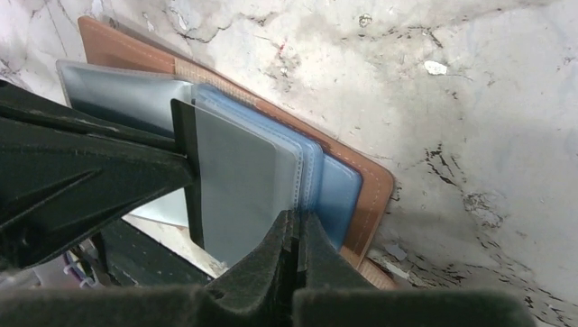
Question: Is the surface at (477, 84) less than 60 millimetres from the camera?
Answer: no

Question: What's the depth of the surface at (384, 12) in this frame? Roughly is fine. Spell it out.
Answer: one hundred three millimetres

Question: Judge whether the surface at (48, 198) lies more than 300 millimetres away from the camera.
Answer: no

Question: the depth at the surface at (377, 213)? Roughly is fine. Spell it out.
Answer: one hundred thirty-one millimetres

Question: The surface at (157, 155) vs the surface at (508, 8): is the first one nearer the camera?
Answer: no

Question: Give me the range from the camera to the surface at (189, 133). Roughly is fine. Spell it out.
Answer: one hundred sixty-six millimetres

